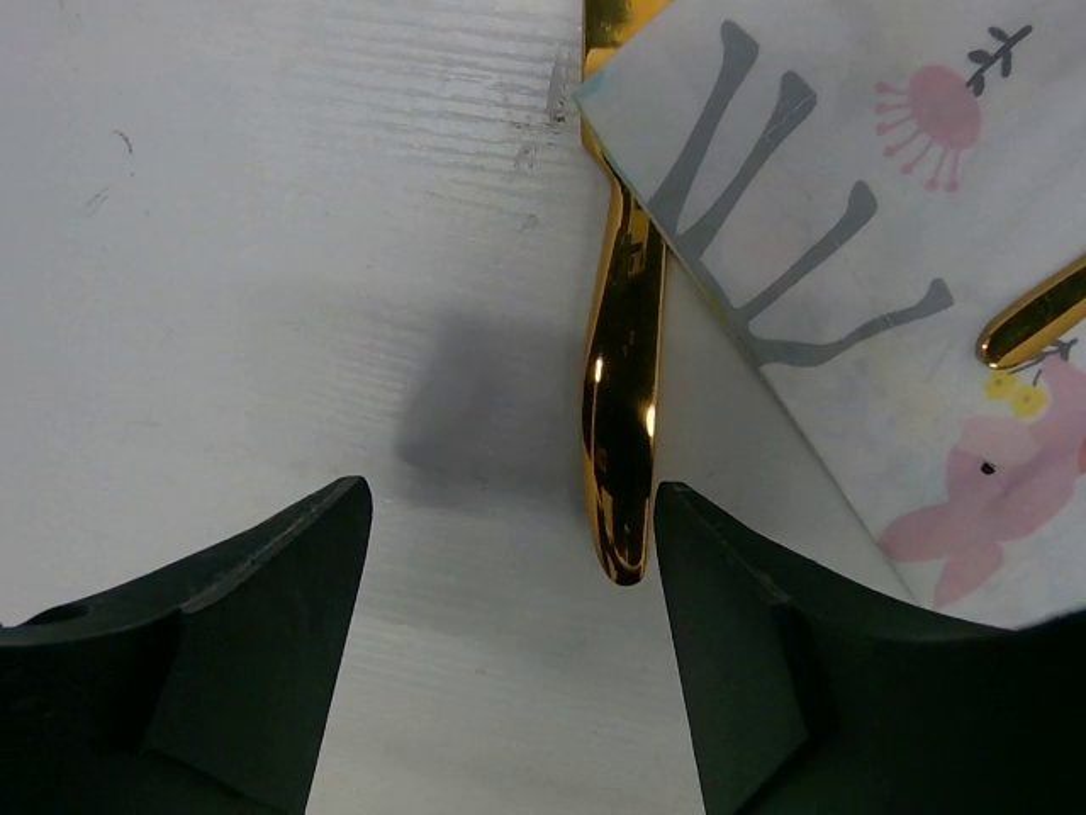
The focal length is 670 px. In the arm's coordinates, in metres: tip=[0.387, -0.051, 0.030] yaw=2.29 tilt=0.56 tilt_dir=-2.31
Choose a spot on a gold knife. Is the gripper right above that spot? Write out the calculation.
Gold knife: at (620, 391)
Where the gripper would land: (516, 472)
Offset right in the image ≈ 0.023 m
Offset up in the image ≈ 0.022 m
Image right, in the arm's axes = (cos(yaw), sin(yaw)) = (cos(2.29), sin(2.29)) = (-0.659, 0.752)
Image up, in the arm's axes = (-sin(yaw), cos(yaw)) = (-0.752, -0.659)
Move = offset right × image right + offset up × image up = 0.023 × (-0.659, 0.752) + 0.022 × (-0.752, -0.659) = (-0.032, 0.003) m
New position = tip + move = (0.387, -0.051) + (-0.032, 0.003) = (0.355, -0.048) m
Length of the move = √((-0.032)² + 0.003²) = 0.032 m
Lined up (within 0.02 m)? 0.032 ≥ 0.02, so no
